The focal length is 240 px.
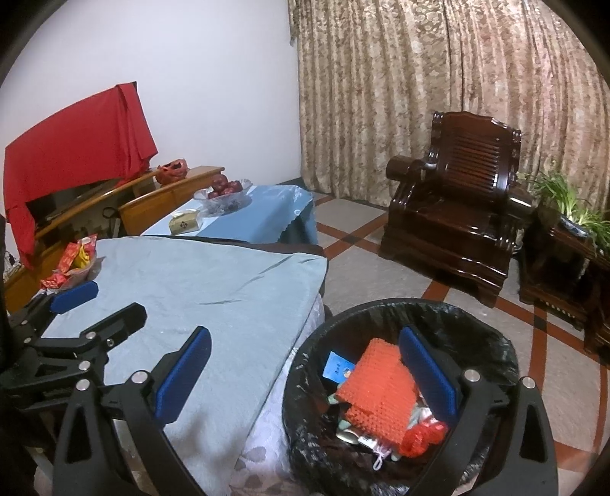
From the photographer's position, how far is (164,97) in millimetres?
1266

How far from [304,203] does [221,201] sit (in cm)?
43.0

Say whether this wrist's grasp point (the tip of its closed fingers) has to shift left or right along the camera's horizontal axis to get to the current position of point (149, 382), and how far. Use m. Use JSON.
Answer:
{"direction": "left", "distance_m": 0.058}

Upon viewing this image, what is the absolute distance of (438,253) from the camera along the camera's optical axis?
1125 millimetres

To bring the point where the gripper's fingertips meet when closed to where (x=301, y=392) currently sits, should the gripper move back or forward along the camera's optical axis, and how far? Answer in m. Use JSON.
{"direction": "forward", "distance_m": 0.134}

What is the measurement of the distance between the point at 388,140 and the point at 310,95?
3.433 ft

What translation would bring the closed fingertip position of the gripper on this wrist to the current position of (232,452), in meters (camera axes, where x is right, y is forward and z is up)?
(-0.092, 0.082, -0.204)

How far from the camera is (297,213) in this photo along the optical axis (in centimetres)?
110.9

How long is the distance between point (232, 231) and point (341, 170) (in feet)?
6.16

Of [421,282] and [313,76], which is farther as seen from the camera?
[313,76]

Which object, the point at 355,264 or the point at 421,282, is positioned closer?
the point at 421,282

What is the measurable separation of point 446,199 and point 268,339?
1552 mm

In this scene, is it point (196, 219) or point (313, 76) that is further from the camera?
point (313, 76)

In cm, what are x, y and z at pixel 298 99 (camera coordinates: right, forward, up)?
(-8.2, 223.5, 185.7)

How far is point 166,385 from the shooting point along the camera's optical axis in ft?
0.22

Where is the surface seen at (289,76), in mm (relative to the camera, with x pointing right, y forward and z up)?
(-173, 2019, 2050)

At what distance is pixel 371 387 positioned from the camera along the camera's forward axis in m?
0.31

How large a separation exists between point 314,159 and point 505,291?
7.486 feet

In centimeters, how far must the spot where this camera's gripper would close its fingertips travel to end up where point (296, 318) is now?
28.0

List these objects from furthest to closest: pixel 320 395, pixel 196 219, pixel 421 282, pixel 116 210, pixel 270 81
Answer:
1. pixel 270 81
2. pixel 116 210
3. pixel 421 282
4. pixel 196 219
5. pixel 320 395

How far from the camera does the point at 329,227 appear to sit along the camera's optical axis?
1.86 m

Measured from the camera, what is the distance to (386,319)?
391 millimetres

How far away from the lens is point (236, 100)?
1749 millimetres

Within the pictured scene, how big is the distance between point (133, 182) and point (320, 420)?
60.21 inches

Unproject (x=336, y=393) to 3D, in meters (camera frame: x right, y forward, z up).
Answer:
(0.047, 0.316, -0.202)

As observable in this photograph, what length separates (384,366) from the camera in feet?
1.11

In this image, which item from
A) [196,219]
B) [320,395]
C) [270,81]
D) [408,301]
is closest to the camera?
[320,395]
